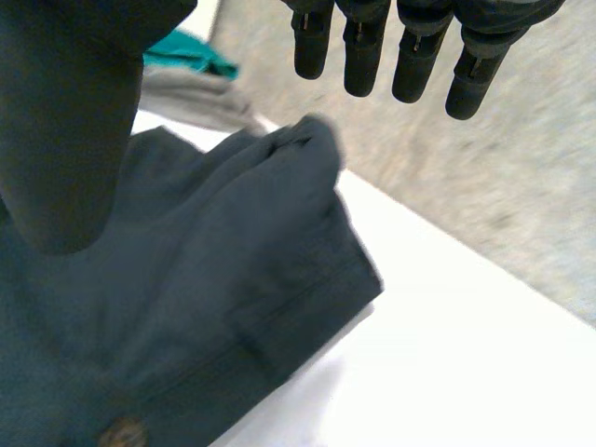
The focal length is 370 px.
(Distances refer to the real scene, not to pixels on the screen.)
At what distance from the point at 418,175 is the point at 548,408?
417mm

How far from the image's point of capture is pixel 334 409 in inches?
9.87

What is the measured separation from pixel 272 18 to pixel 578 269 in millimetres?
746

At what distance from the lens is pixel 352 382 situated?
276 millimetres

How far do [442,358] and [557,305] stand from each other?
1.156ft

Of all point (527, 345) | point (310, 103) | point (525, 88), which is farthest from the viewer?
point (310, 103)

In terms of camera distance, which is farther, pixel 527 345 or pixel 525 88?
pixel 525 88

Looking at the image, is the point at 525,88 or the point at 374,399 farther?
the point at 525,88

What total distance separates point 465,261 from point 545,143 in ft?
0.697

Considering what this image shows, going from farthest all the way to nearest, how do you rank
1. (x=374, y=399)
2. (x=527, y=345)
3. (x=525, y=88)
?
1. (x=525, y=88)
2. (x=527, y=345)
3. (x=374, y=399)

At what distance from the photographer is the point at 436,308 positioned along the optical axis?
0.417 meters

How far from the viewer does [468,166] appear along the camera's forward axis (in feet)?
2.012

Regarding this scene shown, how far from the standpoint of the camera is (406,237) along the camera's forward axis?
569 millimetres

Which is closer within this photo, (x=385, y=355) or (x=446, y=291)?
(x=385, y=355)

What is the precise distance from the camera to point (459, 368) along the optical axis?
339 mm

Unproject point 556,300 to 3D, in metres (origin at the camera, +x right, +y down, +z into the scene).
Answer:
(0.407, 0.124, 0.565)

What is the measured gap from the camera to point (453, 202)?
0.638m

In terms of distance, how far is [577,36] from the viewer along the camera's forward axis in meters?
0.500

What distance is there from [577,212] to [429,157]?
234 millimetres

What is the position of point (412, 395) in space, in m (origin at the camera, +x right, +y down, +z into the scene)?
(0.092, 0.138, 0.287)

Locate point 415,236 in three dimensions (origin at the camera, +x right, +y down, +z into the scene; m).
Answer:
(0.194, 0.025, 0.589)

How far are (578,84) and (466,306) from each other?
35.4 cm

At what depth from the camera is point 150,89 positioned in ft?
1.839
